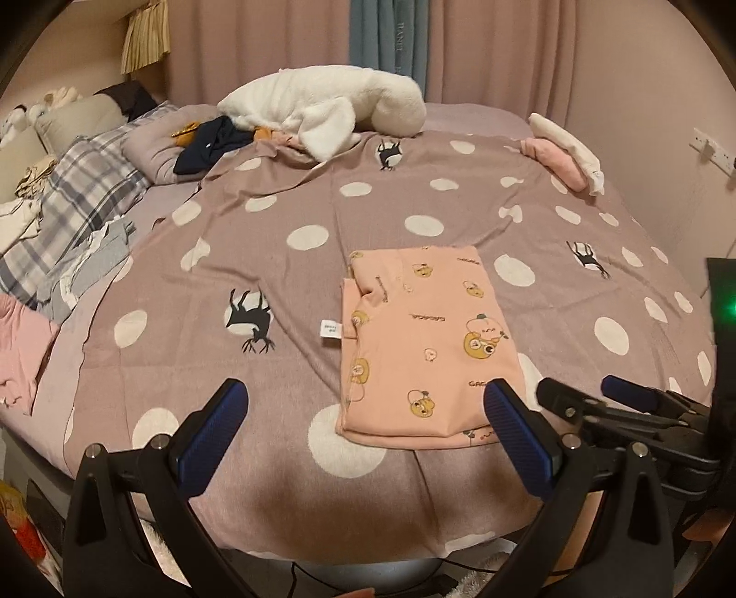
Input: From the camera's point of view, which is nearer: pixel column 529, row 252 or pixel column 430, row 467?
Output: pixel column 430, row 467
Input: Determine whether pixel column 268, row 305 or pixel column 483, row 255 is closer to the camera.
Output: pixel column 268, row 305
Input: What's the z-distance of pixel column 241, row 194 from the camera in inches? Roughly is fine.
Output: 19
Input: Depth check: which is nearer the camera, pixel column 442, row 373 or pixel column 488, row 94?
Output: pixel column 442, row 373
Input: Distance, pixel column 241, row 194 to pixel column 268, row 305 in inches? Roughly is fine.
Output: 12
